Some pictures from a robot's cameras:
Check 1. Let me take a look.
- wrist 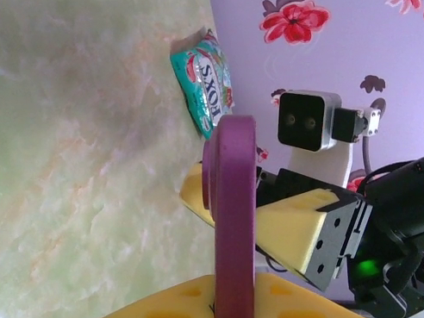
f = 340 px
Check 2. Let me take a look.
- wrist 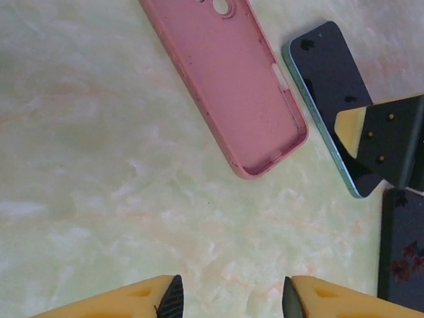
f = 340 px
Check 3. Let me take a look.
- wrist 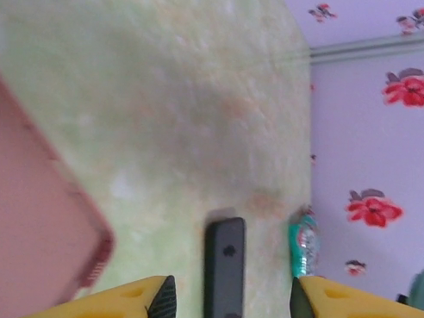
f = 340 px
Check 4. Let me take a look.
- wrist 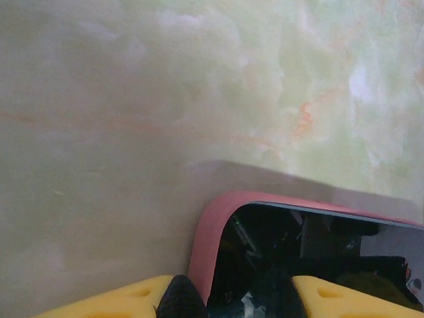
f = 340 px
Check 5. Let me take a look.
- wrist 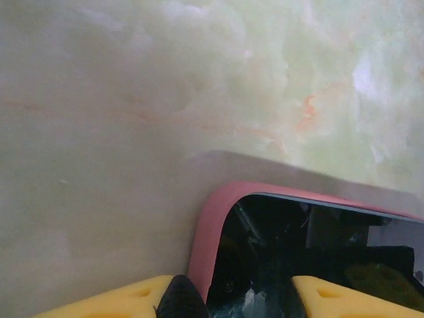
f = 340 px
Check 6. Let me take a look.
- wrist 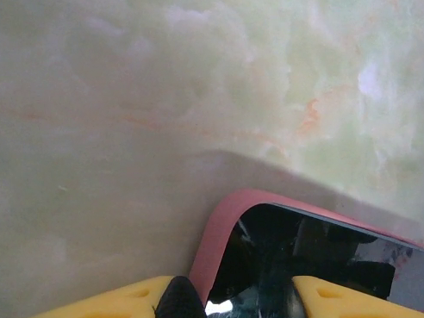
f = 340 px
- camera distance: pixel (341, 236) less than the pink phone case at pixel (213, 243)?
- nope
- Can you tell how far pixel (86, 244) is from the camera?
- 8.4 cm
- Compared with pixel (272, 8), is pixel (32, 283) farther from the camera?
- nope
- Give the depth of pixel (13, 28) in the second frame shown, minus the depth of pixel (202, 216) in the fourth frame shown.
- 7.7 cm
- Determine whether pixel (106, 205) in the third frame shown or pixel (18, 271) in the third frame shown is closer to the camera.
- pixel (18, 271) in the third frame shown
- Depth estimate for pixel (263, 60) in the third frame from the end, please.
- 11.5 cm
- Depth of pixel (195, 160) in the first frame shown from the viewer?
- 47.6 cm
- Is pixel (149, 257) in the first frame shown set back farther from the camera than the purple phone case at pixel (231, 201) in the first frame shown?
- yep
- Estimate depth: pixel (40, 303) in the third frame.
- 16.2 cm
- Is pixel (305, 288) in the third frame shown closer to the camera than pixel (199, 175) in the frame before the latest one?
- yep
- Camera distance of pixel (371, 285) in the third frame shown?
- 74.6 cm
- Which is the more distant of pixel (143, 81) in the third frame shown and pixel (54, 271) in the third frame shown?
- pixel (143, 81) in the third frame shown
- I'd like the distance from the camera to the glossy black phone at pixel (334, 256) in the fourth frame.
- 11.8 cm
